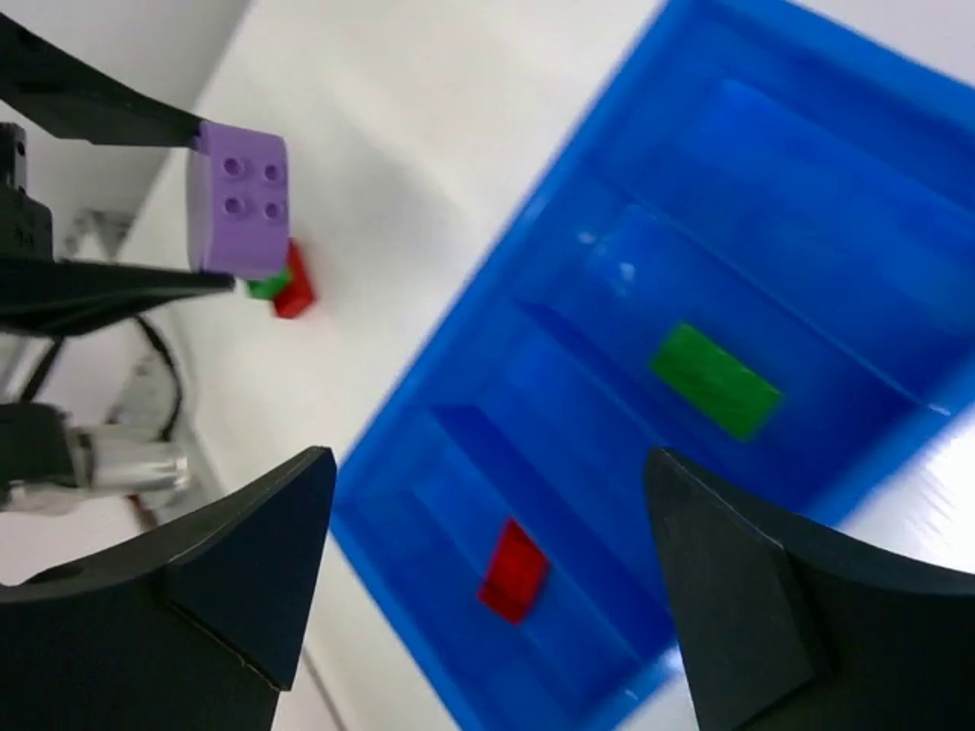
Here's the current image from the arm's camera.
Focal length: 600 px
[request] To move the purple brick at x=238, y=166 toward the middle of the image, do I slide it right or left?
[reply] right
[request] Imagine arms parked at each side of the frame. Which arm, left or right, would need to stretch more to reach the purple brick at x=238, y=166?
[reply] right
